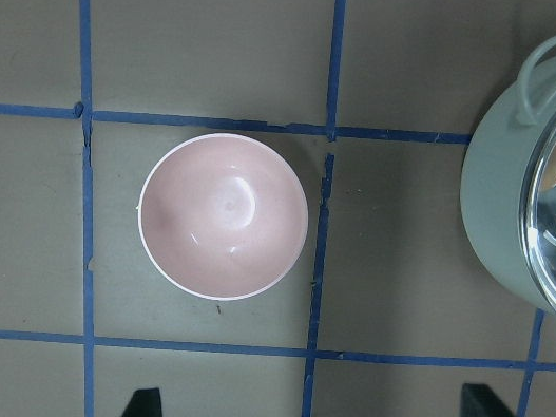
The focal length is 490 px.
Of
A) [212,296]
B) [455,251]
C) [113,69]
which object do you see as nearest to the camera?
[212,296]

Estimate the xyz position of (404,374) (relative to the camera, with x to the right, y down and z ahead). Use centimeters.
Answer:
(13.8, 18.0, 52.9)

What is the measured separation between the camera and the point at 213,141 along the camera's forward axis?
426 millimetres

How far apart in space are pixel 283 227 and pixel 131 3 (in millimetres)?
252

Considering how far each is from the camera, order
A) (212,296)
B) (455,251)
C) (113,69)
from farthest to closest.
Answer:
(455,251), (113,69), (212,296)

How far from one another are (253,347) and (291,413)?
0.088 meters

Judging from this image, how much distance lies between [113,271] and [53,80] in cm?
19.7

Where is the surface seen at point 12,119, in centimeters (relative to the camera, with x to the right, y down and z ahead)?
(-25.9, -8.6, 47.6)

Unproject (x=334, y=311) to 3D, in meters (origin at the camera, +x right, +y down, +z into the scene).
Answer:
(0.060, 0.110, 0.516)

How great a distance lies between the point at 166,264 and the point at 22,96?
8.58 inches

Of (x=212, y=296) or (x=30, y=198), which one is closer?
(x=212, y=296)

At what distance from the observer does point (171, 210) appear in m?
0.471

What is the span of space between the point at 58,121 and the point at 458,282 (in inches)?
17.13

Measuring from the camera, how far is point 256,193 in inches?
18.79

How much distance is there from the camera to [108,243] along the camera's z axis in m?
0.499

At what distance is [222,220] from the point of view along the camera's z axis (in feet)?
1.586

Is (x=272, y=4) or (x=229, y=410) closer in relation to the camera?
(x=272, y=4)

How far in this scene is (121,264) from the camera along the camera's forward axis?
0.503 meters

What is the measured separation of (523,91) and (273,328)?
1.056 feet

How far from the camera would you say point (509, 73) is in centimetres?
47.7

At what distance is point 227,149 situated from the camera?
442 mm

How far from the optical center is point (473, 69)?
476 mm

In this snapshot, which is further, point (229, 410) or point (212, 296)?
point (229, 410)
